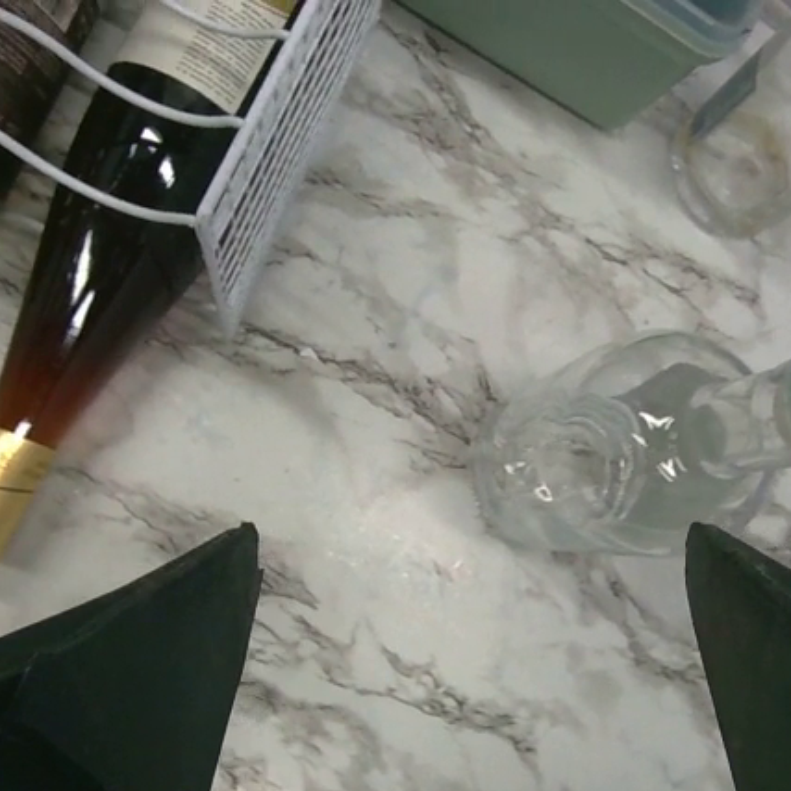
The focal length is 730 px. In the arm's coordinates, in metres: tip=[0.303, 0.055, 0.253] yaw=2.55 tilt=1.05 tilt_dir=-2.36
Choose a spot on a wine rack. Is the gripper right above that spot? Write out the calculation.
Wine rack: pixel (243, 208)
Where the gripper would land: (344, 556)
Error right in the picture ~ -0.050 m
Error up in the picture ~ 0.125 m
Picture right, in the arm's axes = (cos(yaw), sin(yaw)) = (cos(2.55), sin(2.55)) = (-0.830, 0.558)
Picture up, in the arm's axes = (-sin(yaw), cos(yaw)) = (-0.558, -0.830)
Move = error right * picture right + error up * picture up = -0.050 * (-0.830, 0.558) + 0.125 * (-0.558, -0.830) = (-0.028, -0.132) m
Target = tip + move = (0.303, 0.055) + (-0.028, -0.132) = (0.275, -0.077) m
Distance to move = sqrt((-0.028)**2 + (-0.132)**2) = 0.135 m
Lined up (within 0.02 m)? 0.135 >= 0.02, so no
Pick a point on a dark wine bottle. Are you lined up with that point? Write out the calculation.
Dark wine bottle: pixel (112, 269)
Where the gripper would land: (344, 556)
Error right in the picture ~ -0.103 m
Error up in the picture ~ 0.118 m
Picture right, in the arm's axes = (cos(yaw), sin(yaw)) = (cos(2.55), sin(2.55)) = (-0.830, 0.558)
Picture up, in the arm's axes = (-sin(yaw), cos(yaw)) = (-0.558, -0.830)
Move = error right * picture right + error up * picture up = -0.103 * (-0.830, 0.558) + 0.118 * (-0.558, -0.830) = (0.020, -0.155) m
Target = tip + move = (0.303, 0.055) + (0.020, -0.155) = (0.323, -0.100) m
Distance to move = sqrt(0.020**2 + (-0.155)**2) = 0.156 m
Lined up (within 0.02 m)? 0.156 >= 0.02, so no
